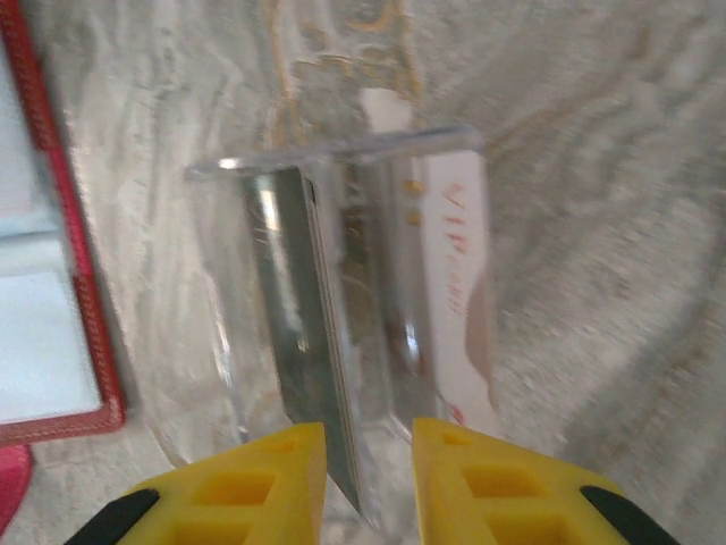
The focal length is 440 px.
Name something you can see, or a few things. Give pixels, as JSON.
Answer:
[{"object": "VIP card", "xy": [454, 284]}, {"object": "grey credit card", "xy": [301, 318]}, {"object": "clear tray", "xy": [340, 154]}]

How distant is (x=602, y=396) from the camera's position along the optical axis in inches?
7.00

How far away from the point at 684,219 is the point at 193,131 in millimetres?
180

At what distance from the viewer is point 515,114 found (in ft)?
0.499

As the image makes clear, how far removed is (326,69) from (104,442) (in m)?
0.160

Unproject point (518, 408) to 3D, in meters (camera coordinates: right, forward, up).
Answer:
(0.062, 0.176, -0.054)

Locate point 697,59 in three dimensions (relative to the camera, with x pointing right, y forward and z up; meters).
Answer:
(0.115, 0.152, 0.074)

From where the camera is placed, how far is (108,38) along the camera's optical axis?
0.457 feet

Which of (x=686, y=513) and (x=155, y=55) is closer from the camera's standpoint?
(x=155, y=55)

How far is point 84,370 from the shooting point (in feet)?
0.505

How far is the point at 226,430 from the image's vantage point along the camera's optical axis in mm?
170

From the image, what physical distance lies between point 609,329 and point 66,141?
0.207 m

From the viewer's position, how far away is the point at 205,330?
0.162m

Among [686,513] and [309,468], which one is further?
[686,513]

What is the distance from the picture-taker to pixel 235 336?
163 millimetres

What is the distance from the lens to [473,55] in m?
0.147

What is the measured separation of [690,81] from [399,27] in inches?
4.08

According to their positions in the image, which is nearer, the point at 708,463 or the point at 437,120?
the point at 437,120
